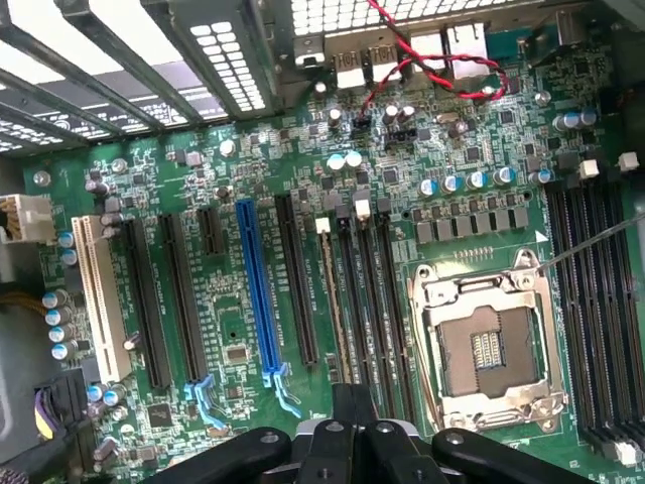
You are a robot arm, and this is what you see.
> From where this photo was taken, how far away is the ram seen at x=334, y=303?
~0.215 m.
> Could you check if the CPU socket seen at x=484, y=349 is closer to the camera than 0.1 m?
No.
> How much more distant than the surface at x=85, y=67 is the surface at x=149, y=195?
~0.081 m.
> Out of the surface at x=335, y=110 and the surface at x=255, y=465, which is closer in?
The surface at x=255, y=465.
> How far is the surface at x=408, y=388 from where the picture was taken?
~0.217 m.
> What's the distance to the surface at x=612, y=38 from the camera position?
~0.213 m.
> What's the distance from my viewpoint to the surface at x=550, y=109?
~0.215 m.
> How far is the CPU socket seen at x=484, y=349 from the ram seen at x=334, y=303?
~0.087 m.
